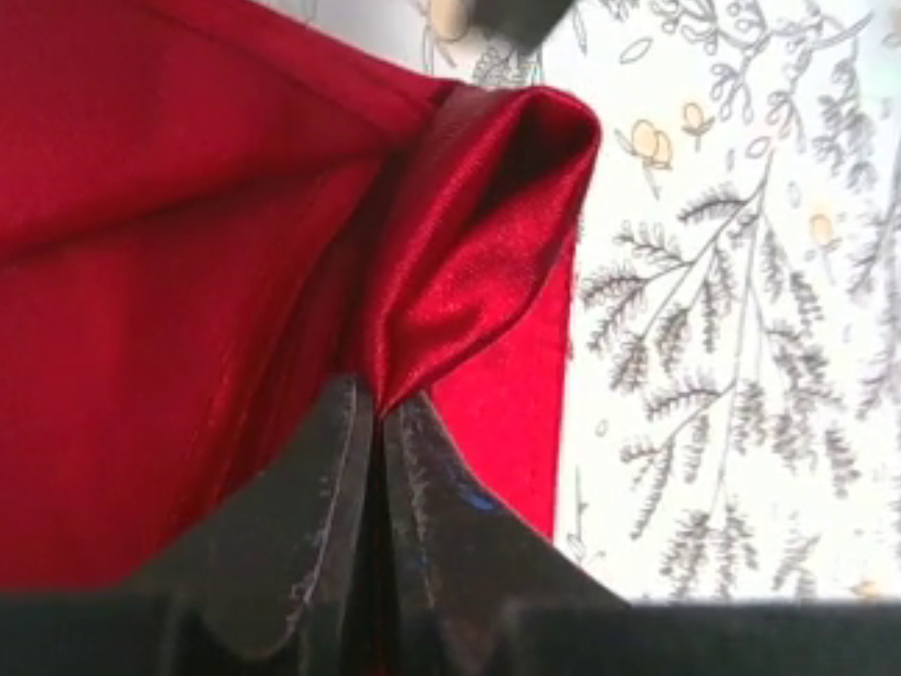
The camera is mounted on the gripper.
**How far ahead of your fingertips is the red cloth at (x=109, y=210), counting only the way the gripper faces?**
Still 28 millimetres.

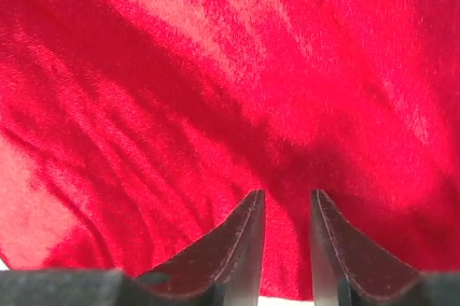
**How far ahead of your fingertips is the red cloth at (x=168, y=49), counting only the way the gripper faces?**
Still 36 millimetres.

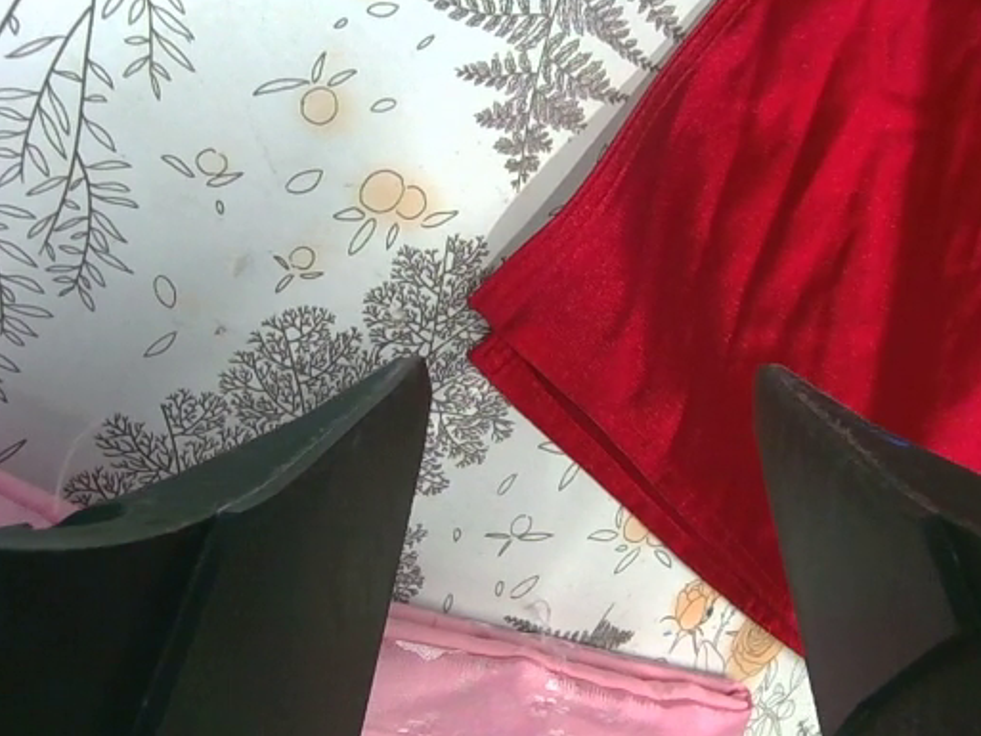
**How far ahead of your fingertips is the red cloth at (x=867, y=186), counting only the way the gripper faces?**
Still 105 millimetres.

